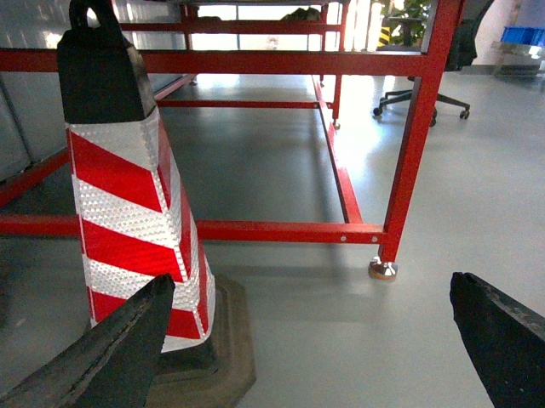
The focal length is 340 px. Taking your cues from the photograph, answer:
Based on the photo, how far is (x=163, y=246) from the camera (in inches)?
20.52

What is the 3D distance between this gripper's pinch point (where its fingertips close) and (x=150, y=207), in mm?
438

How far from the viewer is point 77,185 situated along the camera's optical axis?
0.468m

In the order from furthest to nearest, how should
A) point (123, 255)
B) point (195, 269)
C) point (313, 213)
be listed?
point (313, 213) > point (195, 269) > point (123, 255)

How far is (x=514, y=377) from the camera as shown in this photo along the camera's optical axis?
3.01 inches

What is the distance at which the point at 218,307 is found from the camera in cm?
75.1

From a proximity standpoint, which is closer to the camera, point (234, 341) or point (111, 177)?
point (111, 177)

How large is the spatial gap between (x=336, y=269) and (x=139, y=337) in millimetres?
887

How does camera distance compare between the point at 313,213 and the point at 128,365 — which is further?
the point at 313,213

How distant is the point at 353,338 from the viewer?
745 millimetres

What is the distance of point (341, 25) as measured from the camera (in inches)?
68.41

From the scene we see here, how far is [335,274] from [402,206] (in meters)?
0.257

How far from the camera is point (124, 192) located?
477 mm

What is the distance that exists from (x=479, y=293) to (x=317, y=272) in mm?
853

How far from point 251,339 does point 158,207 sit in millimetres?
366

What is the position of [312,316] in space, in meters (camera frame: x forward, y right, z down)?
(0.797, 0.079, 0.248)

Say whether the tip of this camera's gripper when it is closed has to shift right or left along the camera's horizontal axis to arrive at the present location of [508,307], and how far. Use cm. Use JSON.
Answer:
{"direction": "right", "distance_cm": 4.8}

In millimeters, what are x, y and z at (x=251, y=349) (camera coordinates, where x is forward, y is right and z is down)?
(689, -55, 281)

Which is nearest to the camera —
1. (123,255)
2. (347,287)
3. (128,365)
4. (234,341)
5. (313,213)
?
(128,365)

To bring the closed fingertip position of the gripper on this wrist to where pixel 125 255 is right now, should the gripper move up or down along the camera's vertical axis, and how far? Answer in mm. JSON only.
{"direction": "down", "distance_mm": 45}

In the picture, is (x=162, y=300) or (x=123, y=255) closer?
(x=162, y=300)

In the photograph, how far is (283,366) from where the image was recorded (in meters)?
0.689

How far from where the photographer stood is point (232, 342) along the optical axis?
0.702 metres

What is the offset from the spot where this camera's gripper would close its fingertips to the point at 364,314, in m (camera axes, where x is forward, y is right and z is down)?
(0.703, 0.191, 0.221)

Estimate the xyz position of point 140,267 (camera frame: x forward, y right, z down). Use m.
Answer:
(0.529, -0.214, 0.088)

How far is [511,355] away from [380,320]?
0.767 meters

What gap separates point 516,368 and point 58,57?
51.1 cm
